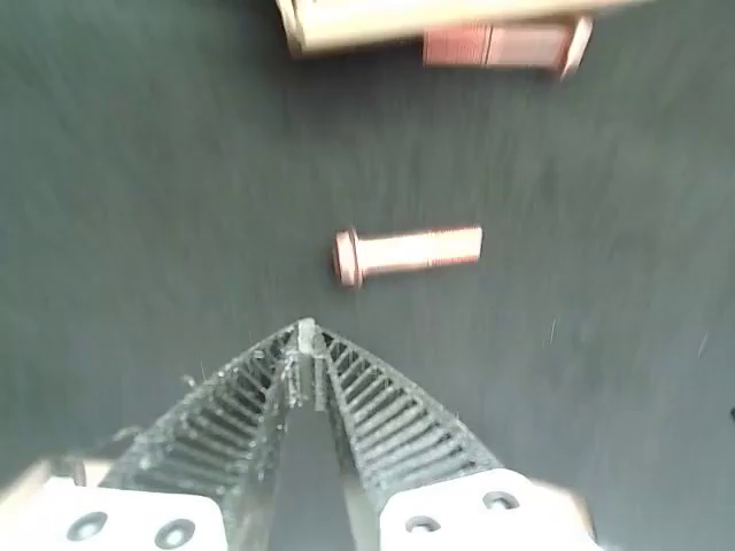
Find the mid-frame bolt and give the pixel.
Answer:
[408,253]

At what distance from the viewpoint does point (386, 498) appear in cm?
8.0

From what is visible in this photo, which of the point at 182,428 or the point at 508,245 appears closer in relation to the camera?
the point at 182,428

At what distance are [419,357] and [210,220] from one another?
0.12 metres

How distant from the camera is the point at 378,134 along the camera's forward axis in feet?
0.73

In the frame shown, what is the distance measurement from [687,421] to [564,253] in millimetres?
131

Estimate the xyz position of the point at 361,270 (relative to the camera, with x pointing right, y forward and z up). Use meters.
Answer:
(0.002, 0.229, -0.002)

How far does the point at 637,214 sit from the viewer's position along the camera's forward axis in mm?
254

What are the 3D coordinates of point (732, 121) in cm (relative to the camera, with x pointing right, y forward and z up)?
(18.1, 25.1, 7.0)

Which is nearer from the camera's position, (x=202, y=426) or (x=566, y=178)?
(x=202, y=426)

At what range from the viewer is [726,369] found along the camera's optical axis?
0.29 m

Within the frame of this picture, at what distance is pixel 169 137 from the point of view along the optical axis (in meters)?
0.20

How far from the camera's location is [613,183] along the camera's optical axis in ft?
0.81

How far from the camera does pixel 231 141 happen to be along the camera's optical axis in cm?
20.7

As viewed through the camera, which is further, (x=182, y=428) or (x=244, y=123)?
(x=244, y=123)

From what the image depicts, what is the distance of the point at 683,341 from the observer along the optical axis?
0.909ft

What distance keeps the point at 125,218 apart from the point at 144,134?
3.4cm

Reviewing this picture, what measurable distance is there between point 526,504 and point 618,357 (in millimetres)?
228
